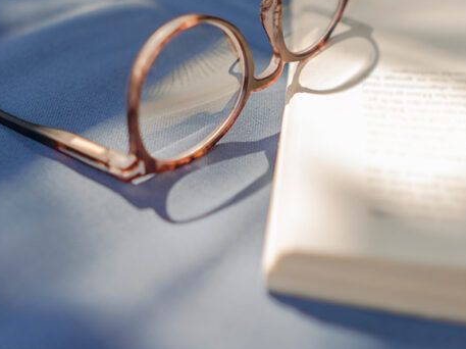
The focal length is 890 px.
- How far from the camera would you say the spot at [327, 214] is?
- 0.232 m.
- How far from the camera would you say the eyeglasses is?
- 0.305 m.
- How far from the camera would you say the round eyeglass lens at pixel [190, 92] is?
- 0.292 m.
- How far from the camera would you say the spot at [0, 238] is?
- 0.239 m.
